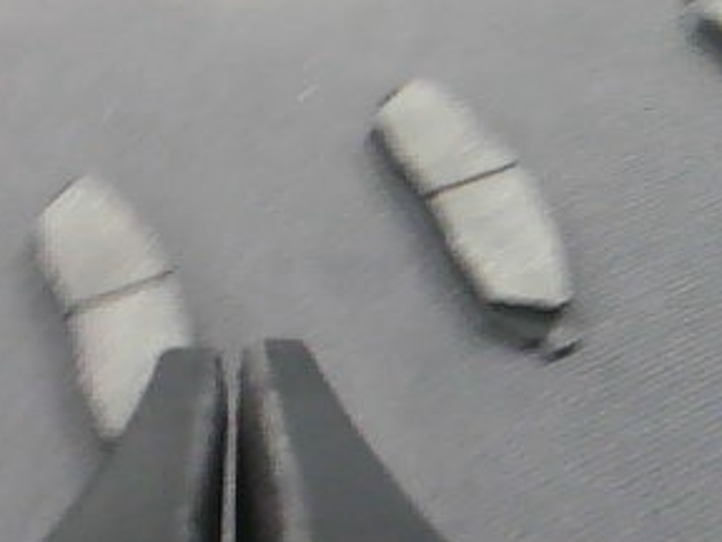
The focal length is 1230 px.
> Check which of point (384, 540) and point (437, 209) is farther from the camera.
point (437, 209)
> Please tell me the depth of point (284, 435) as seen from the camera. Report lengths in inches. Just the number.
4.2
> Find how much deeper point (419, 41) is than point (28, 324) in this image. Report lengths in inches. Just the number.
3.6
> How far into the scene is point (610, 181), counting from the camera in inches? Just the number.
17.2
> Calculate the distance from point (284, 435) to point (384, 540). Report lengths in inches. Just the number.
0.7
